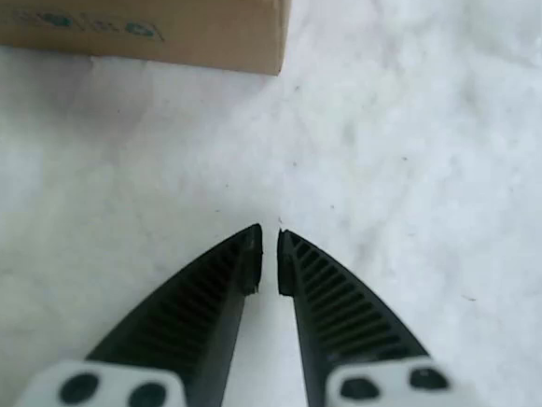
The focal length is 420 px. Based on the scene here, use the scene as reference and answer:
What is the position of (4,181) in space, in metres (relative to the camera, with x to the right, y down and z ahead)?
(-0.089, -0.007, 0.144)

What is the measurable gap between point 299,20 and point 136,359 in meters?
0.120

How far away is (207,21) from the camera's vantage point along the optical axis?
0.109 m

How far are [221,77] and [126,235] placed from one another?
0.063 metres

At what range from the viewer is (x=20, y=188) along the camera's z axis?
0.480ft

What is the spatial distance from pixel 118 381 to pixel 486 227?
4.70 inches

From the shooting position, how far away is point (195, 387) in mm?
81

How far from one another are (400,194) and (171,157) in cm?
7.9

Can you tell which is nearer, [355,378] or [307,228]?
[355,378]

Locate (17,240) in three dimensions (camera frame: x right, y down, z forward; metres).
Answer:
(-0.084, 0.012, 0.142)

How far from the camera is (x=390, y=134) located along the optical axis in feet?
0.474

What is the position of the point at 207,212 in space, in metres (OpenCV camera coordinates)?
(-0.021, 0.003, 0.142)

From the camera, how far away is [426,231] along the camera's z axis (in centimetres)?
14.0

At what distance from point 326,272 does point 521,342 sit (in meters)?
0.074

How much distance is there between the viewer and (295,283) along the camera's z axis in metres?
0.113

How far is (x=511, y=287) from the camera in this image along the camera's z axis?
0.453 ft

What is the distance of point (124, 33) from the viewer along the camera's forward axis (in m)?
0.123

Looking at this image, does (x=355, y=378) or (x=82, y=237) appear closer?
(x=355, y=378)

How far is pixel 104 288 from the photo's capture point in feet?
0.458

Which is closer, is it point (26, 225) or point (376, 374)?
point (376, 374)

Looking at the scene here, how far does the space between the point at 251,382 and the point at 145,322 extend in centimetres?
5.8
